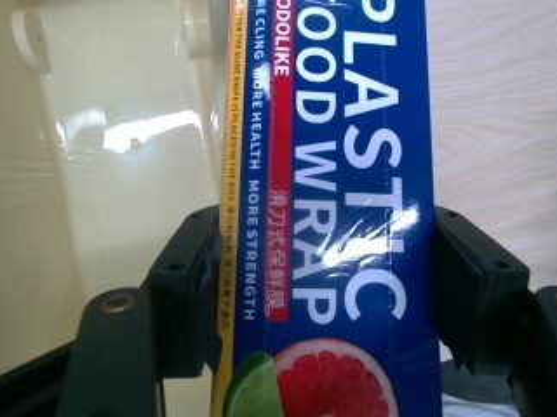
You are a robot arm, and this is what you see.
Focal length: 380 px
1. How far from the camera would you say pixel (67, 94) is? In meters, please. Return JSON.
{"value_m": 0.342}
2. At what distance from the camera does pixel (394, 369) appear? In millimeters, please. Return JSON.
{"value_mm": 85}
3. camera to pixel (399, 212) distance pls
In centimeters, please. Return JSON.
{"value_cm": 9.3}
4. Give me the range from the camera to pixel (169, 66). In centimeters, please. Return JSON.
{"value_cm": 35.7}
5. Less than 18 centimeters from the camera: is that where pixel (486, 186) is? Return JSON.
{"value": false}
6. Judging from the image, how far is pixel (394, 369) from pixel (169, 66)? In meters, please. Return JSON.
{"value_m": 0.346}
